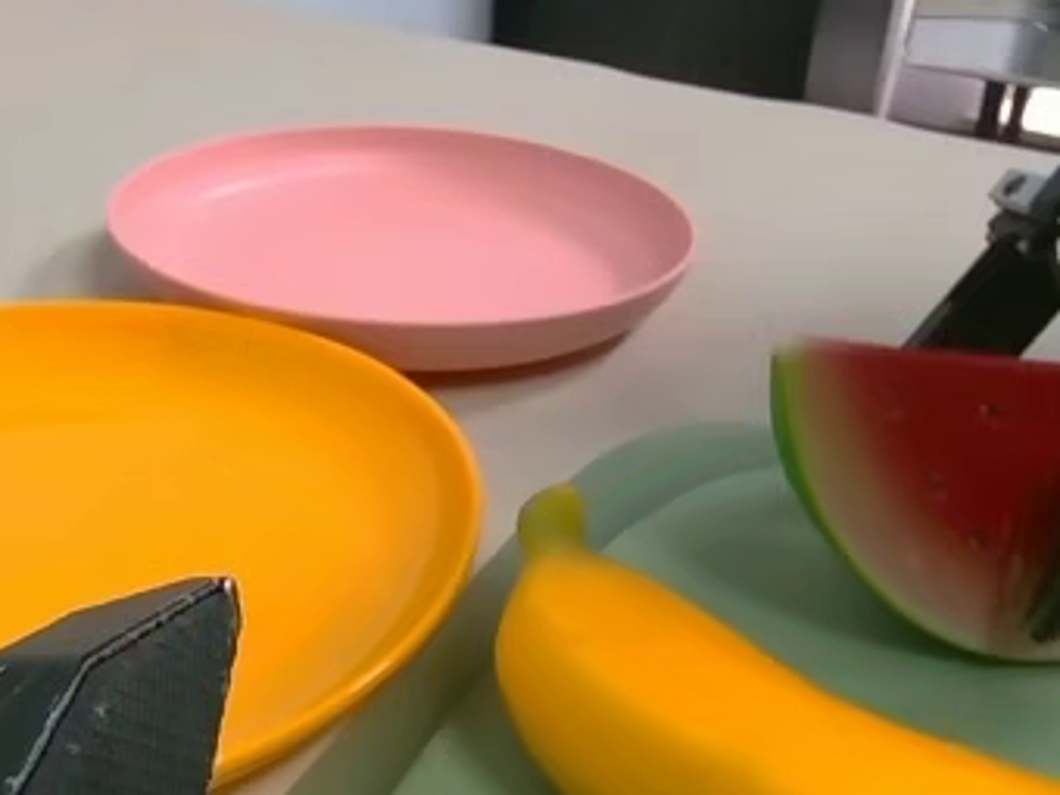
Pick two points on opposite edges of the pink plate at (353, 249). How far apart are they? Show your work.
True span ≈ 18.4 cm
Edge pixels: (126, 249), (690, 249)
Apparent span = 690 - 126 = 564 px
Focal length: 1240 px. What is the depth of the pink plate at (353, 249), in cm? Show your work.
Depth = focal length * true span / apparent span = 1240 * 18.4 / 564 = 40.5 cm
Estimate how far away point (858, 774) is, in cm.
17.7
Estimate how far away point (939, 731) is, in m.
0.234
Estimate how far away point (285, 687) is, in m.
0.229
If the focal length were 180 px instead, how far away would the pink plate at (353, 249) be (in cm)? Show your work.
Depth = focal length * true span / apparent span = 180 * 18.4 / 564 = 5.9 cm
